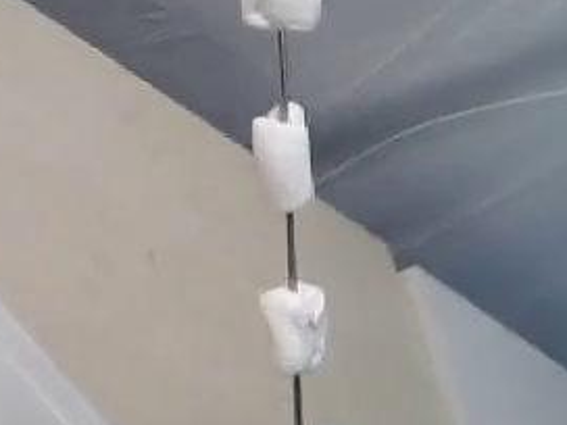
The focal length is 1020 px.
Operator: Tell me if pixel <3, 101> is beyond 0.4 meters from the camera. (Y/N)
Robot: Y
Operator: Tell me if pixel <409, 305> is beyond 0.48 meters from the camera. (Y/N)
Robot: Y
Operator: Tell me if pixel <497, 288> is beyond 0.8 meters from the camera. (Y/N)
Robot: Y
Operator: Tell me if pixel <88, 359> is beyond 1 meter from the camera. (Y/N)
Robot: N
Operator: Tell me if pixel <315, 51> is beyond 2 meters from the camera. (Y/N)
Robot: N
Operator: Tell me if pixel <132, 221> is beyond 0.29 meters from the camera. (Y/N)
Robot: Y
